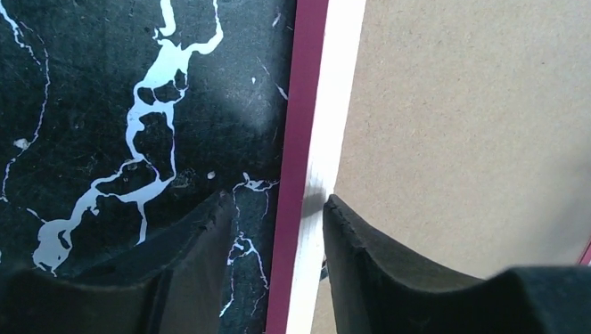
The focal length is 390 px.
> How far back from the lens is point (504, 244)?
1. 17 centimetres
2. 27 centimetres
3. 10 centimetres
4. 45 centimetres
2
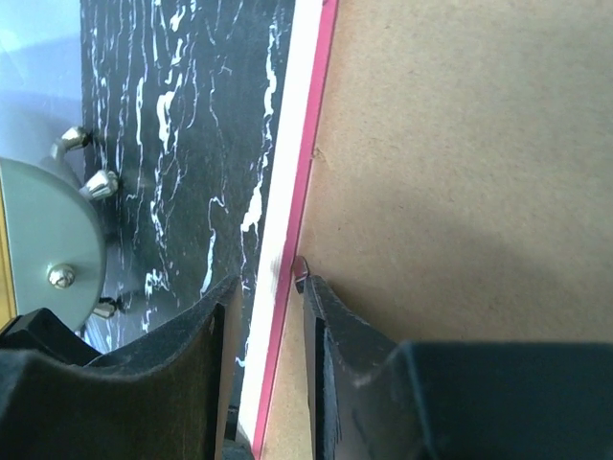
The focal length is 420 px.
> How far back from the lens is point (351, 135)?
1. 28 centimetres
2. 14 centimetres
2
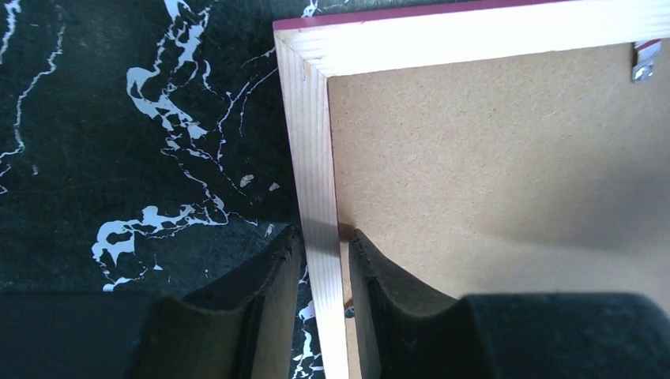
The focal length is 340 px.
> How far back from the lens is point (262, 338)?
1. 12 centimetres
2. 7 centimetres
2
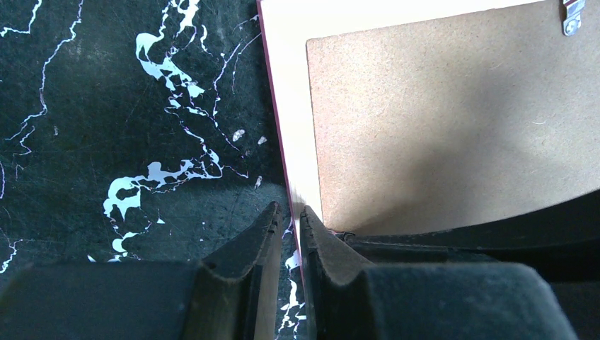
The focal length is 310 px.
> How far back from the lens is point (66, 33)?
1. 6 centimetres
2. 21 centimetres
3. 11 centimetres
3
